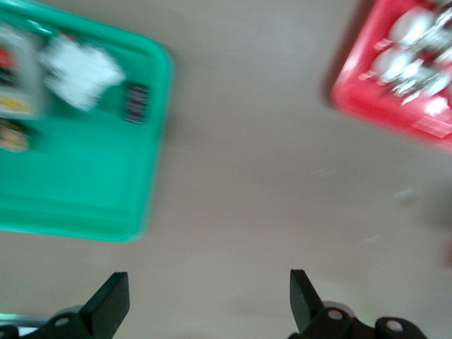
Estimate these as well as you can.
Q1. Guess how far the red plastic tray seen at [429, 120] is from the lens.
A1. 47.5 cm.

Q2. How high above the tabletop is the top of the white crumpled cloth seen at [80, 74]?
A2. 3.5 cm.

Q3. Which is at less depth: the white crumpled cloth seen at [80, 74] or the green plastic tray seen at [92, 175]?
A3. The white crumpled cloth.

